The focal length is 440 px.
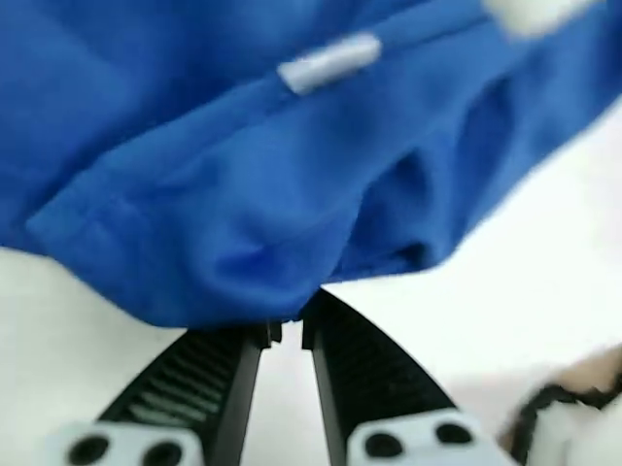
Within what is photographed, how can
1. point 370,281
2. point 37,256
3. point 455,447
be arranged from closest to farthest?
point 455,447 < point 37,256 < point 370,281

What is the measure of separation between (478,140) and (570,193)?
0.129 feet

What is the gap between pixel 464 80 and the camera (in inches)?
4.51

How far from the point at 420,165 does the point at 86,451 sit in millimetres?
101

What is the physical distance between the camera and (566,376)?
190 mm

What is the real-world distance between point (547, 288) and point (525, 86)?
0.077 m

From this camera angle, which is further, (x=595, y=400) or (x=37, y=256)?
(x=595, y=400)

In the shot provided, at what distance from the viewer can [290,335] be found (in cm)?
14.7

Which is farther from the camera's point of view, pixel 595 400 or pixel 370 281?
pixel 595 400

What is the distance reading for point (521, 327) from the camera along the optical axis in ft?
0.549

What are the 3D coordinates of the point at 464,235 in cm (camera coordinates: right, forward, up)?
(4.8, 13.7, 0.0)

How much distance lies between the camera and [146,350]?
13.7cm

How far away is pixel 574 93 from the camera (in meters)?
0.123

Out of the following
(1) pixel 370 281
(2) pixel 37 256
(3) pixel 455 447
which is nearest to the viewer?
(3) pixel 455 447

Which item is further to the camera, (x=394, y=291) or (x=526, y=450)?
(x=526, y=450)

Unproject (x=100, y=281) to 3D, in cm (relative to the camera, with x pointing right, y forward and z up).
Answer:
(-5.5, 11.6, -1.2)

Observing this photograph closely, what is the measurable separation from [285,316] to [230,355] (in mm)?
26

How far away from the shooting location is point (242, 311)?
0.388 ft

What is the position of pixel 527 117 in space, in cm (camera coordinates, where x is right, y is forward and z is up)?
(6.1, 12.3, 3.3)

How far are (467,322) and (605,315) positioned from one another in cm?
6.1

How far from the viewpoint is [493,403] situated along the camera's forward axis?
19.0 cm

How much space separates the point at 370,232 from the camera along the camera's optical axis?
13.1cm

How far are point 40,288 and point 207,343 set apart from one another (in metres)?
0.053
